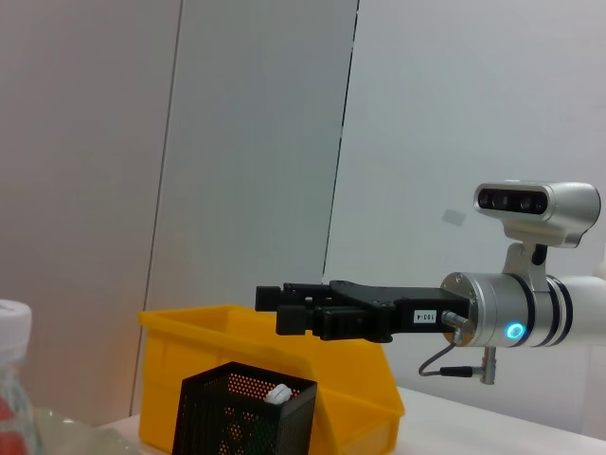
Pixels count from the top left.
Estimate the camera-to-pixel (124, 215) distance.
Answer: 566 millimetres
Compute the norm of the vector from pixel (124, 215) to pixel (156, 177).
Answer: 56 millimetres
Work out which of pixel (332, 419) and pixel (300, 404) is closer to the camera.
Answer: Pixel (300, 404)
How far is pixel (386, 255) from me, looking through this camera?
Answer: 919 millimetres
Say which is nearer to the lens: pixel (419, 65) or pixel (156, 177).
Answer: Pixel (156, 177)
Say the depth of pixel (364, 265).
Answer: 935 millimetres
